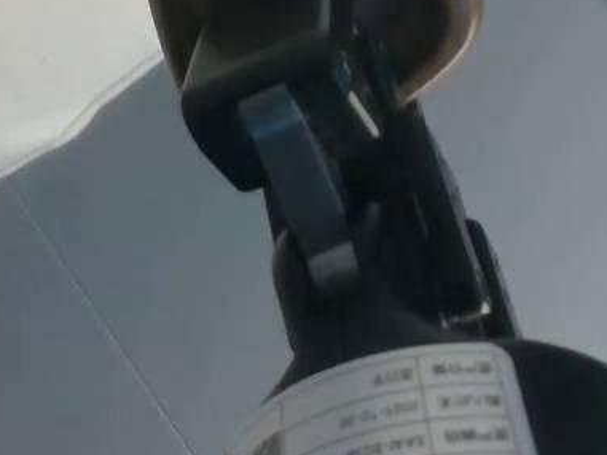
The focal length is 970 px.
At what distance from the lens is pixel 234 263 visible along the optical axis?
53.34 inches

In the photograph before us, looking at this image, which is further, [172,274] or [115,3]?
[172,274]

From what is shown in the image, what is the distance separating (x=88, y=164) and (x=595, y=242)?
0.720 m

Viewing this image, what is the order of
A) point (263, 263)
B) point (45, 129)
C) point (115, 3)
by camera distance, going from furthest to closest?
point (263, 263) > point (45, 129) > point (115, 3)

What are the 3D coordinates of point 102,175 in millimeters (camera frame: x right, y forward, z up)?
(-289, 1379, 75)

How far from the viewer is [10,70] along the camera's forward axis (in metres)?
0.532

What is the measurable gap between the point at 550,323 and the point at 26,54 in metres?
1.014

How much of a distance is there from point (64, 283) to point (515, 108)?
2.264 feet

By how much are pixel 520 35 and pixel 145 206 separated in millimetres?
582

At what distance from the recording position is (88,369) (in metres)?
1.383

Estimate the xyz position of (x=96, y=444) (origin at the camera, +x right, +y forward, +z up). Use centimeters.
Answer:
(-29.7, 138.2, -31.2)

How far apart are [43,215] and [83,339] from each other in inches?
7.47

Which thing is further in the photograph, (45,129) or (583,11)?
(583,11)

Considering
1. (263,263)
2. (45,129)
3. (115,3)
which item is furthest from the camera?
(263,263)

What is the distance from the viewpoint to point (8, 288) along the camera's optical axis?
54.98 inches

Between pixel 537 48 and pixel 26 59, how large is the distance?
3.272 ft

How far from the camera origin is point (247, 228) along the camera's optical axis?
1353 mm

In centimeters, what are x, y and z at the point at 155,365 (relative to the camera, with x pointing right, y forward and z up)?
(-21.1, 137.0, -19.6)

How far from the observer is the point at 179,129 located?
136.8 cm

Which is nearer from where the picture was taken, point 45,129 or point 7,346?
point 45,129

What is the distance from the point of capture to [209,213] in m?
1.361

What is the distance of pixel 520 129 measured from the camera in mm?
1388

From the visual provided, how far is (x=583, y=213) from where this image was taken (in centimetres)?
137.8
